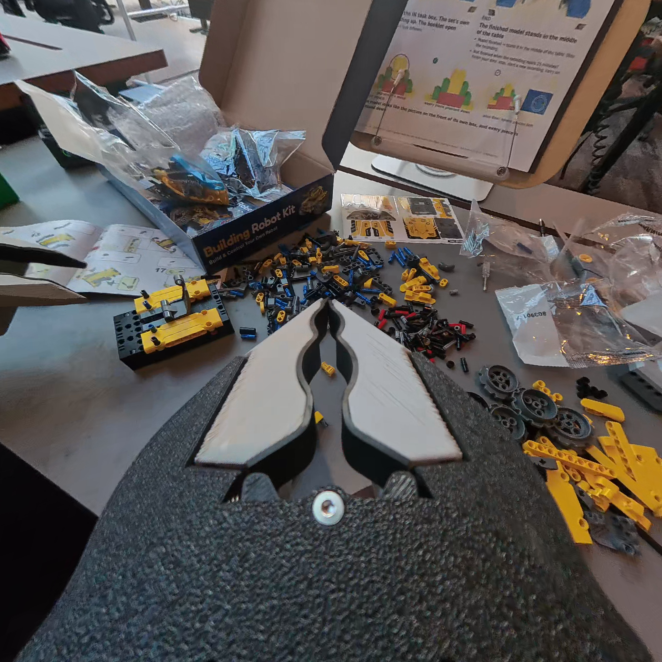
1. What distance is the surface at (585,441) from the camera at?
Approx. 0.244 meters
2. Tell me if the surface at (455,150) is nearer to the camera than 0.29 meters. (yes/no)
No
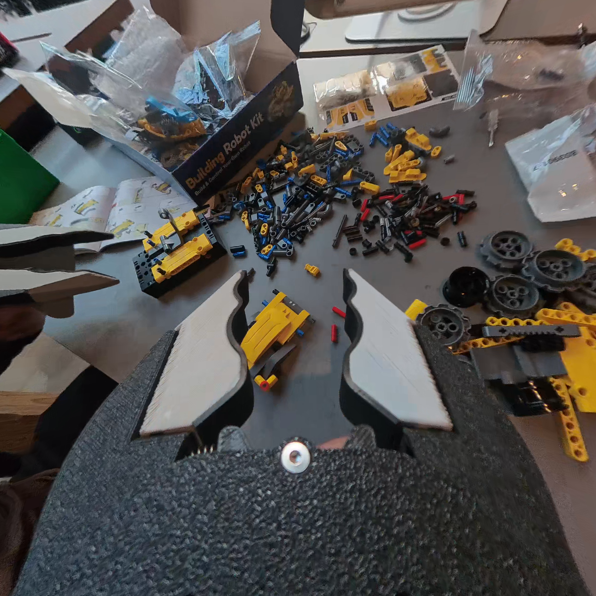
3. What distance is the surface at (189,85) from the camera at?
Approx. 0.415 meters
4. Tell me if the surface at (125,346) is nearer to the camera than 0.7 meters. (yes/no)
Yes
